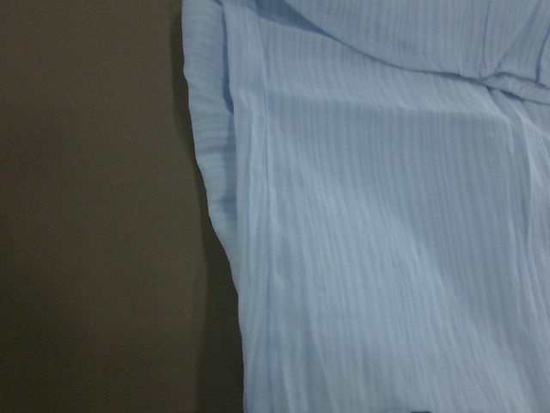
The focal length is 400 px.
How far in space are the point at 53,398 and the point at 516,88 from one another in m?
0.291

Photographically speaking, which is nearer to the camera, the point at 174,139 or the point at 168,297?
the point at 168,297

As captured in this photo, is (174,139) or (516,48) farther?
(516,48)

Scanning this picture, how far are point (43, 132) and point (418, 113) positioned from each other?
0.194 m

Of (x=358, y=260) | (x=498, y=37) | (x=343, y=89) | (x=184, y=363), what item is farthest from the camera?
(x=498, y=37)

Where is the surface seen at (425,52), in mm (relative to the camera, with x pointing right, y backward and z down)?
(89, -235, -92)

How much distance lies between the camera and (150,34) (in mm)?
213

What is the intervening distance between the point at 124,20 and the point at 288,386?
0.202 meters

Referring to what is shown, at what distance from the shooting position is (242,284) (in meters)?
0.184

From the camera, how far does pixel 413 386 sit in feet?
0.603

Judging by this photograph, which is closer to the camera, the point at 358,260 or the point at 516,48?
the point at 358,260

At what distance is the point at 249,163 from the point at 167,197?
0.140 feet

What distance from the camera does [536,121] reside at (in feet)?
0.784

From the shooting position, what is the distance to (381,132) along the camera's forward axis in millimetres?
217

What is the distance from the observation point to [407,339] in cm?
18.9

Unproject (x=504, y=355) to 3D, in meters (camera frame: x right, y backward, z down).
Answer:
(0.112, -0.195, 0.072)

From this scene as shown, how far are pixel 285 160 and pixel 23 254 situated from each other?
0.126 m

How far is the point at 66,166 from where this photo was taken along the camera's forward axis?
0.610 ft

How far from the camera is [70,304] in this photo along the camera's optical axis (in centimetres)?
17.0

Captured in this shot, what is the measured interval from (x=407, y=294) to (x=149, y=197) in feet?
0.436

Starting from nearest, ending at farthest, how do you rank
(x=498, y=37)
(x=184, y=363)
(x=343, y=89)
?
(x=184, y=363) < (x=343, y=89) < (x=498, y=37)

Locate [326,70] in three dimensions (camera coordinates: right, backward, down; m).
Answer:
(0.028, -0.219, -0.076)

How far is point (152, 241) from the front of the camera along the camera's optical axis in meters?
0.183
